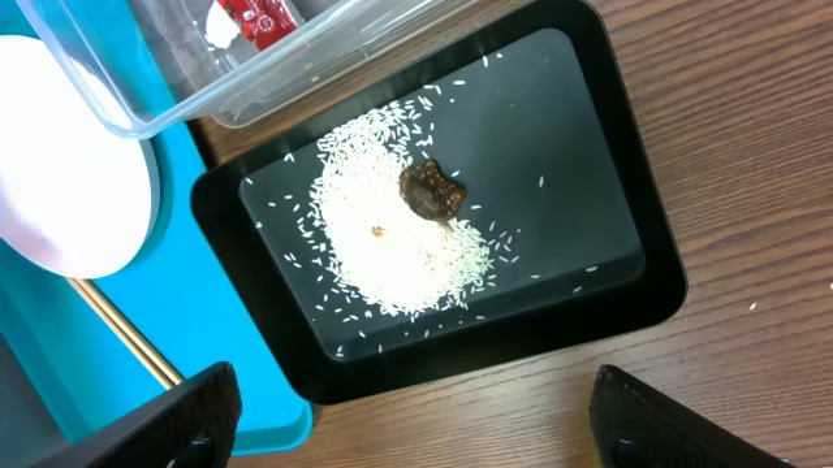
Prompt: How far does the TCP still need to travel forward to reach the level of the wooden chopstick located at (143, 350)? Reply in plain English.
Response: 230 mm.

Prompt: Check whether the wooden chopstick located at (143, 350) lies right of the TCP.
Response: no

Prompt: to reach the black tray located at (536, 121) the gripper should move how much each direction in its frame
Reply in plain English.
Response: Move 73 mm right, 26 mm up and 188 mm forward.

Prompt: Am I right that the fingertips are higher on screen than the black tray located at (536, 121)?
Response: No.

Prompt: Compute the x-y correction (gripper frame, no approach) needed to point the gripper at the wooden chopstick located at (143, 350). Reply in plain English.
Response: To line the gripper up with the wooden chopstick located at (143, 350) in its own frame, it should move 248 mm left and 186 mm down.

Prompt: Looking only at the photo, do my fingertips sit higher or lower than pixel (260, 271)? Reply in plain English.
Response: The fingertips are lower in the photo.

